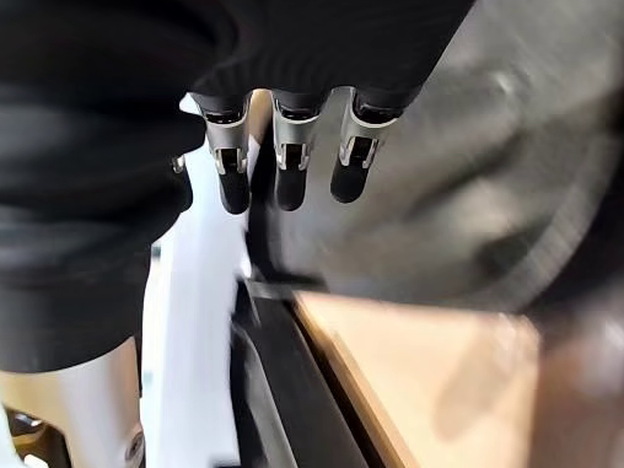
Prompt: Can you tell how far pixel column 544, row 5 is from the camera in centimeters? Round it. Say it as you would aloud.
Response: fifteen centimetres

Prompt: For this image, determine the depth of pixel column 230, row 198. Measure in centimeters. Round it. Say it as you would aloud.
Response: sixteen centimetres

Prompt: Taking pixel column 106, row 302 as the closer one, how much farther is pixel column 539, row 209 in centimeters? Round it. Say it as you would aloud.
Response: eight centimetres

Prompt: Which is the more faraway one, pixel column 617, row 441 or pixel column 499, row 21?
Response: pixel column 499, row 21

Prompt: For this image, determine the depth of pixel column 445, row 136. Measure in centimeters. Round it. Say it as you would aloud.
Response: eighteen centimetres

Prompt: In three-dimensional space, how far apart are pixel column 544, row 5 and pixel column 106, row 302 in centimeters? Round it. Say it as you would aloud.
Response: seventeen centimetres

